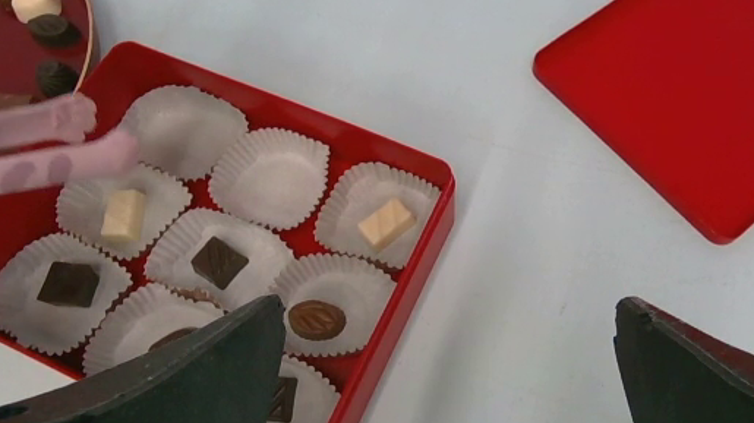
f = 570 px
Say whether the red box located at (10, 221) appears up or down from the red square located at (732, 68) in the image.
down

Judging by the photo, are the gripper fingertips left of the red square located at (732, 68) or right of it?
left

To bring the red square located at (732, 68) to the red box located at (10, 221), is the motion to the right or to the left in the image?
left

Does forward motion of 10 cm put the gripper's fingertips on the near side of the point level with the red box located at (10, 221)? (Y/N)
Y

